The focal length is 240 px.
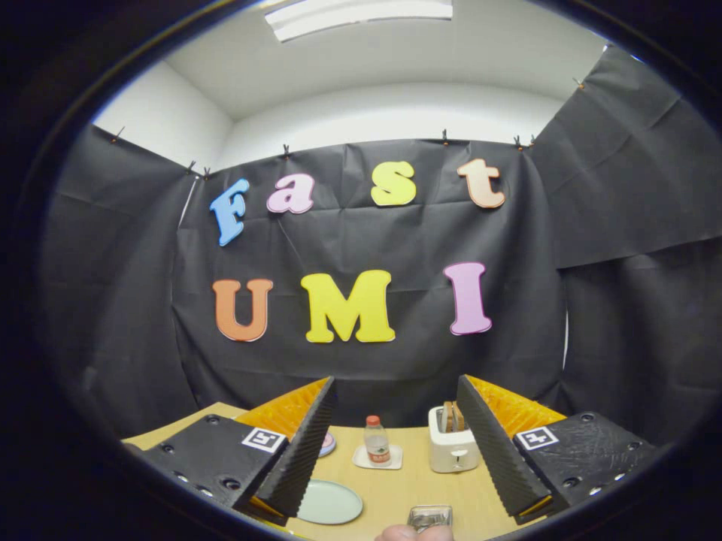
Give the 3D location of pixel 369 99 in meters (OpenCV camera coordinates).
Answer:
(-0.007, -1.214, 1.130)

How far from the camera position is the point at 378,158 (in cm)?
95.2

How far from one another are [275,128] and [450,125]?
3.518 ft

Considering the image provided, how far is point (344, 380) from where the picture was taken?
0.797 metres

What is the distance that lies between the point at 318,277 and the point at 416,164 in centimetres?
66.5

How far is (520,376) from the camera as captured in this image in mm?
654

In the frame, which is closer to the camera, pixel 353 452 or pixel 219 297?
pixel 353 452

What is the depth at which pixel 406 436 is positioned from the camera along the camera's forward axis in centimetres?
59.7

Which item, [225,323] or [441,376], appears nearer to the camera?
[441,376]

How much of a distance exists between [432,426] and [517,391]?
0.461m

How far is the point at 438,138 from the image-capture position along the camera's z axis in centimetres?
94.4

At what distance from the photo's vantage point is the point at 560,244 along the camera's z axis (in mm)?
662

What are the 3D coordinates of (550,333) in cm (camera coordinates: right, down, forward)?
(66.1, 26.0, 63.8)

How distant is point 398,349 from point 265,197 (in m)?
0.927

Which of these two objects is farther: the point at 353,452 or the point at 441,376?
the point at 441,376

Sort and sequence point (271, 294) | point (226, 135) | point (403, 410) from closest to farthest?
point (403, 410) < point (271, 294) < point (226, 135)

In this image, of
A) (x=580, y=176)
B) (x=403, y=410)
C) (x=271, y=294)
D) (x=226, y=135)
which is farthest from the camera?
(x=226, y=135)

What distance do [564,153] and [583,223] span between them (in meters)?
0.327

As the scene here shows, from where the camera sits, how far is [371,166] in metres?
0.944

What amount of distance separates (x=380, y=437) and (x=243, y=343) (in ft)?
2.366

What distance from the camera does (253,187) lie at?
41.24 inches

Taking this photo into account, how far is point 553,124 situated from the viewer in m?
0.540

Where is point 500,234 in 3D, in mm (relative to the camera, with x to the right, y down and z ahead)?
(498, -156, 762)
